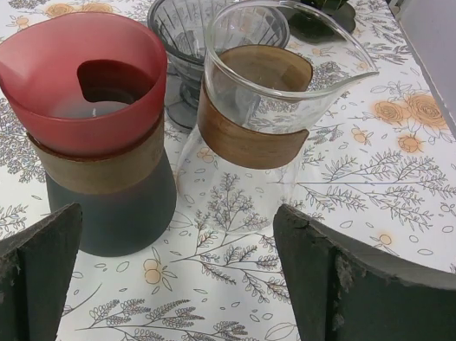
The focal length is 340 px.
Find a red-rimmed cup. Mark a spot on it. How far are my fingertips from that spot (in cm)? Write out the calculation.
Where the fingertips would meet: pixel (176, 213), depth: about 14.9 cm
Red-rimmed cup: pixel (35, 64), depth: about 16.7 cm
Ahead = object depth - fingertip depth = 16.7 - 14.9 = 1.8 cm
Right of the fingertips: about -7.0 cm
Down from the fingertips: about -7.2 cm
Distance = sqrt(ahead^2 + right^2 + down^2) = sqrt(1.8^2 + (-7.0)^2 + (-7.2)^2) = 10.2 cm
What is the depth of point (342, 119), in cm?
31.6
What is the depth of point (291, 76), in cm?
19.9
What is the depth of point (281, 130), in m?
0.167
